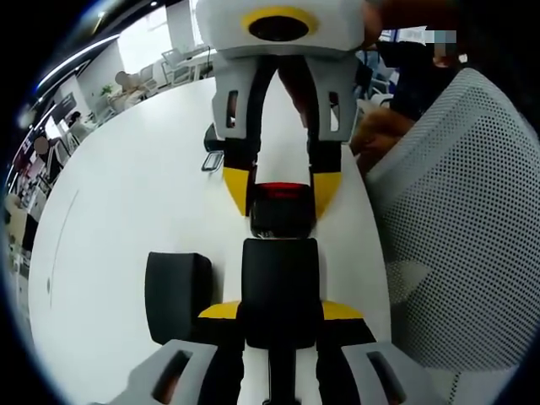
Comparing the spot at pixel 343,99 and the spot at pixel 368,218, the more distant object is the spot at pixel 368,218.
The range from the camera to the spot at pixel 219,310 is 3.5 in.
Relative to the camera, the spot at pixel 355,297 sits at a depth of 5.1 in.
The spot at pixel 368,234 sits 6.2 in from the camera.
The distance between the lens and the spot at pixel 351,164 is 7.9 in.
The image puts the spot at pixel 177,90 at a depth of 16.1 in.
